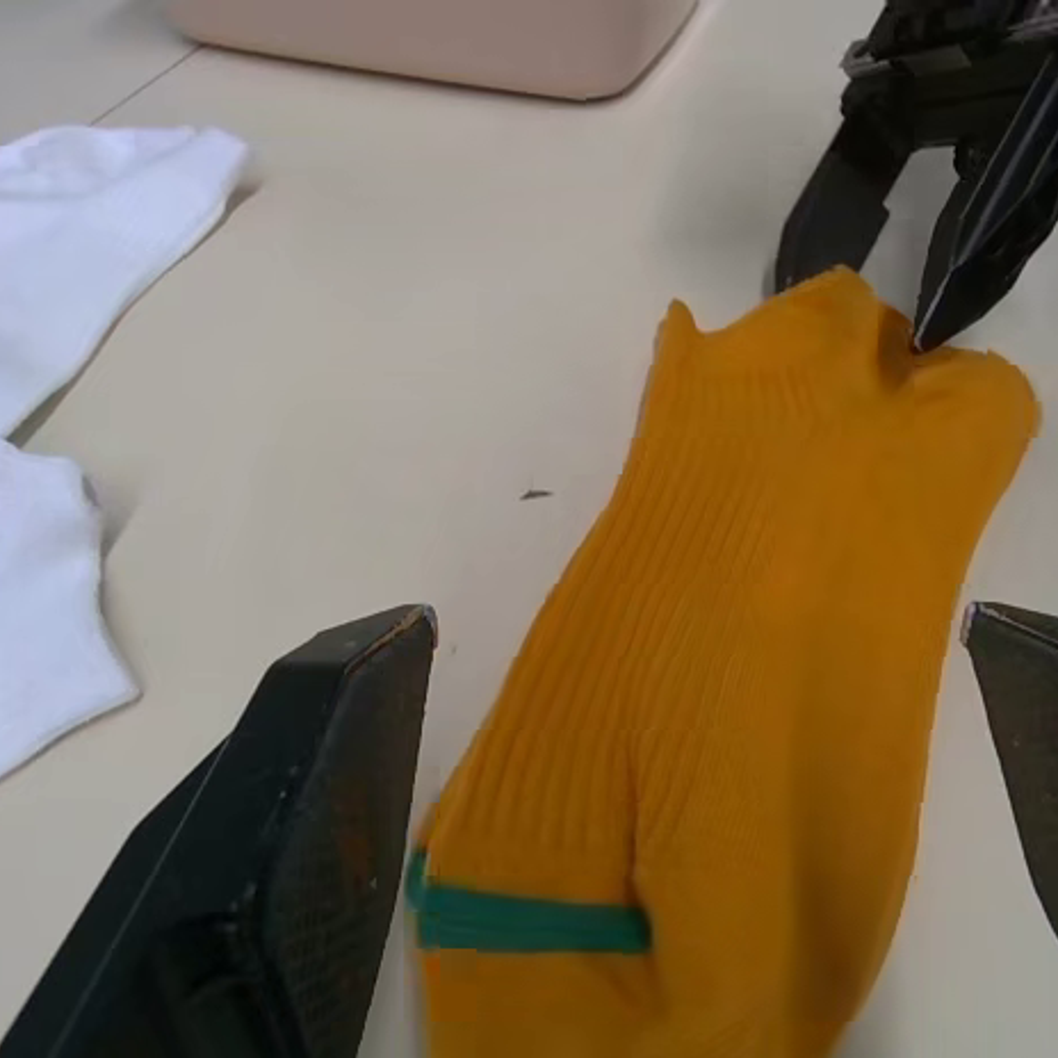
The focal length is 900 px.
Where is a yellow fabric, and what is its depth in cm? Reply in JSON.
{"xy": [701, 746], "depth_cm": 15.7}
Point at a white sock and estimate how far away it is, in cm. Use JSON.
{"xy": [7, 662], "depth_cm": 17.7}
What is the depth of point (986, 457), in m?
0.216
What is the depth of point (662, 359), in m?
0.233
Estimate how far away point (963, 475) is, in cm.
21.2
